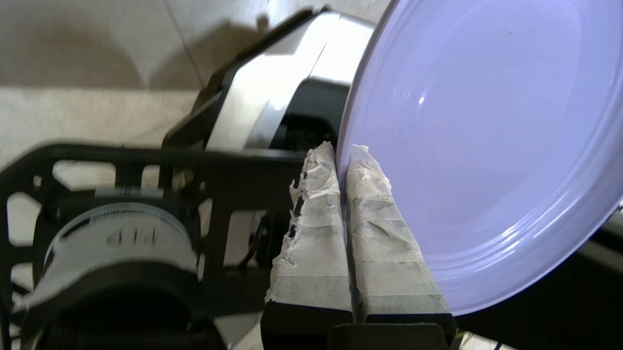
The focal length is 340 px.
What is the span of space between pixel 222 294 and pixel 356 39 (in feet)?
1.261

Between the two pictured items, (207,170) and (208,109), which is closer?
(207,170)

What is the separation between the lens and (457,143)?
0.565 feet

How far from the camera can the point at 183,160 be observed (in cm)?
24.7

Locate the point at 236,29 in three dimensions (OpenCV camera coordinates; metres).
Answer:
(-0.142, -0.278, 0.647)

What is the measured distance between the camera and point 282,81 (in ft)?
1.532

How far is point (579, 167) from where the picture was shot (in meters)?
0.197

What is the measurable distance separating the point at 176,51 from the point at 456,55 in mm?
586

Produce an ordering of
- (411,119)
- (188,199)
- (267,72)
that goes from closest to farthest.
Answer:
(411,119) → (188,199) → (267,72)

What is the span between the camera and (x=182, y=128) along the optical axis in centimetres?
45.9

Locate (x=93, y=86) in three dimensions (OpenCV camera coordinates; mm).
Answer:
(-374, -152, 579)

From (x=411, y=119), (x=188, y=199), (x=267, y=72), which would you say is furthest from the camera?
(x=267, y=72)

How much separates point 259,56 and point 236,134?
4.27 inches

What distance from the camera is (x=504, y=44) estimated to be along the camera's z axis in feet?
0.509

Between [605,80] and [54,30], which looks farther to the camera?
[54,30]

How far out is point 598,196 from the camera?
7.61 inches

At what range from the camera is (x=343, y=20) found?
1.556 ft

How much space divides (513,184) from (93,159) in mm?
265

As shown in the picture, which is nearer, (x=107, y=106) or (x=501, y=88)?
(x=501, y=88)

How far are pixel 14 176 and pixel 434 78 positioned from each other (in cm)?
24.4

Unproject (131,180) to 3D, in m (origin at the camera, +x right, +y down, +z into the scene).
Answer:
(-0.125, 0.004, 0.235)

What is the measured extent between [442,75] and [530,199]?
105 mm

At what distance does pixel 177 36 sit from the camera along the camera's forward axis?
1.997ft
